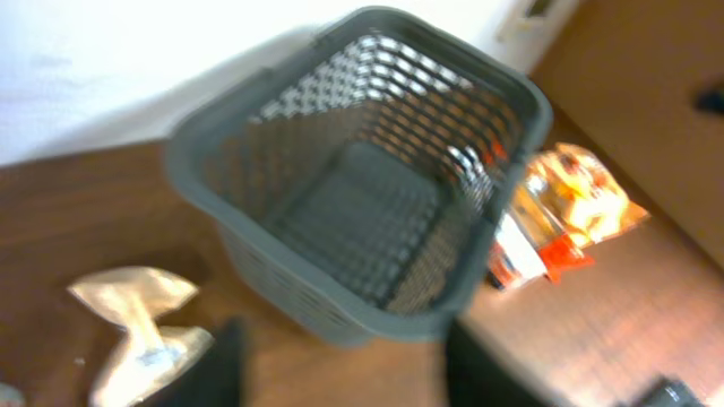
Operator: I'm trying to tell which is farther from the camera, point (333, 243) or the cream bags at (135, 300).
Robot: Point (333, 243)
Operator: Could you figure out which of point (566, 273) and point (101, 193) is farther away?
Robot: Point (566, 273)
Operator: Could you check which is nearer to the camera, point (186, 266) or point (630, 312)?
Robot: Point (186, 266)
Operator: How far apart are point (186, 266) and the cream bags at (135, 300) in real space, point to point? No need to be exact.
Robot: Approx. 0.11 metres
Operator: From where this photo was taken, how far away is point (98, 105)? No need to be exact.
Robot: Approx. 0.56 metres
